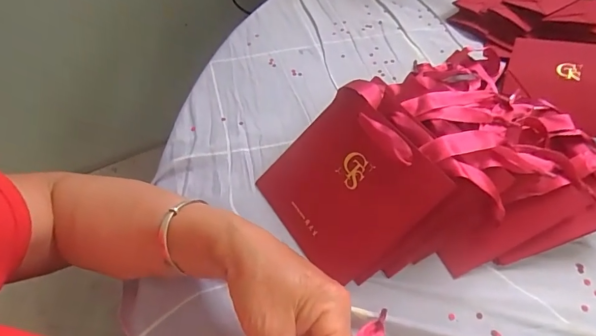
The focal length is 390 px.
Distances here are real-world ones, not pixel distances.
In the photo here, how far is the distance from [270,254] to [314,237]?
0.110 m

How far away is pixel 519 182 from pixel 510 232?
4.8 centimetres

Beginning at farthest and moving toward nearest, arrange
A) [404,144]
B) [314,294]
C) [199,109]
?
[199,109]
[404,144]
[314,294]

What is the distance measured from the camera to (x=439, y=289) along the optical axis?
0.345m

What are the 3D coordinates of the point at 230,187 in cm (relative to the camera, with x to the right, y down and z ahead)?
(-7.1, 2.1, 40.7)

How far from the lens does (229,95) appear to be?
0.485 metres

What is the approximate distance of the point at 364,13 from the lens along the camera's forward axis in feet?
2.073

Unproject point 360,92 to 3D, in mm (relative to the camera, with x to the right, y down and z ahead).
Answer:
(58, -70, 363)

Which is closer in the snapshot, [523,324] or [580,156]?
[523,324]

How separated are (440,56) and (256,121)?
31.2cm

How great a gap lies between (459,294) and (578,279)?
0.122 metres

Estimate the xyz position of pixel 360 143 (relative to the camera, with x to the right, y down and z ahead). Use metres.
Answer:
(0.056, -0.022, 0.346)

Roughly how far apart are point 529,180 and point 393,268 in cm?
14.5

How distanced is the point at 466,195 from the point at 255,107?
0.264 m

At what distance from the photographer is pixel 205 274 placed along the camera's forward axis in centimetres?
28.6

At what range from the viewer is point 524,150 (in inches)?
14.14

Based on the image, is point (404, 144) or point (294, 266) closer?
point (294, 266)

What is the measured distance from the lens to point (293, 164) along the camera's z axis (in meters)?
0.391

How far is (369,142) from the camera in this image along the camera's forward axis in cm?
34.0

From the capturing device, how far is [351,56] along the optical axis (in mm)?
563

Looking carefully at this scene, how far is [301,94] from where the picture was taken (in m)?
0.501

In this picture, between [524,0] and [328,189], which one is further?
[524,0]

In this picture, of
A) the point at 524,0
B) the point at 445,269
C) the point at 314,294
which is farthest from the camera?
the point at 524,0
